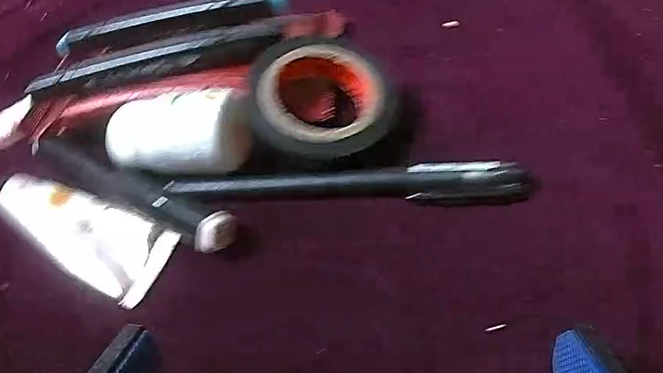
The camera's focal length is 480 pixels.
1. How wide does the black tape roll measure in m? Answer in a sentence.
The span of the black tape roll from edge to edge is 0.059 m.
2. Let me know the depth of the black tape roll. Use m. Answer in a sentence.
The black tape roll is at a depth of 0.198 m.
